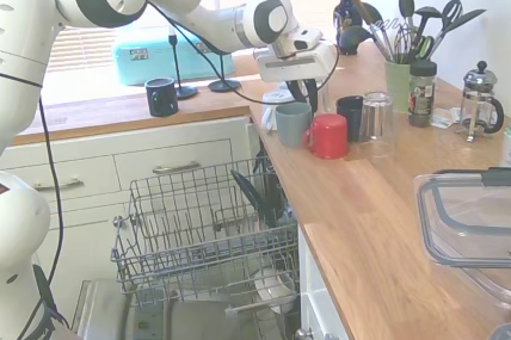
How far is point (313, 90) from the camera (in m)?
1.134
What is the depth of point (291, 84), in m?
1.140
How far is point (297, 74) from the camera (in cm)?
110.3
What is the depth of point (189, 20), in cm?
92.1
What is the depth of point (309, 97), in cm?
113.6
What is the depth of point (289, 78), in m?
1.123
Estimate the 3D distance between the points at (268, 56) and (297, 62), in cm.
7.9
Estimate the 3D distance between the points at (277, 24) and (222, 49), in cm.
13.4
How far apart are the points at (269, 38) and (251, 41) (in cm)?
3.7
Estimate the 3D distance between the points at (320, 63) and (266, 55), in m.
0.142
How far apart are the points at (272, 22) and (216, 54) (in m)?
0.156
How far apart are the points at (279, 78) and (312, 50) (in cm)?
13.6
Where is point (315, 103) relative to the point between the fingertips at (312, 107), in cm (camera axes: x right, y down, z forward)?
0.8, -1.1, -1.7
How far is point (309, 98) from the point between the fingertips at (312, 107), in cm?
3.9
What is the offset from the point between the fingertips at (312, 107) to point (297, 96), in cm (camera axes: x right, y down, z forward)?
-3.6, -2.9, -1.7
